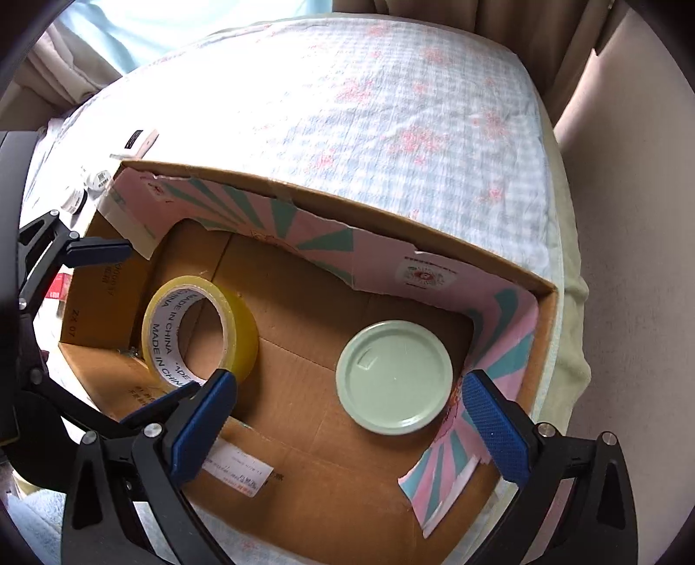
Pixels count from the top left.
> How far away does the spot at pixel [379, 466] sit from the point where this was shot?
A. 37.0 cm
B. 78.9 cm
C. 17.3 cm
C
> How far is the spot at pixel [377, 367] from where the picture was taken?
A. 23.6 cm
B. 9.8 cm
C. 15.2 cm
C
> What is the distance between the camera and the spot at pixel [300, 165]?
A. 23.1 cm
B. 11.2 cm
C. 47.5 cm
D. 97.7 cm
A
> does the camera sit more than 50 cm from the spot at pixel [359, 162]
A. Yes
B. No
B
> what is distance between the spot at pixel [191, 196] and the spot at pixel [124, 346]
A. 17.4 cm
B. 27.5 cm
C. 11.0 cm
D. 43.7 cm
A
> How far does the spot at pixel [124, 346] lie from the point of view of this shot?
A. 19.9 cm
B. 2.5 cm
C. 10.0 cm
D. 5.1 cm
A
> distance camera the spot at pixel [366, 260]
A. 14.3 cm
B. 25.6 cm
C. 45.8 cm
A
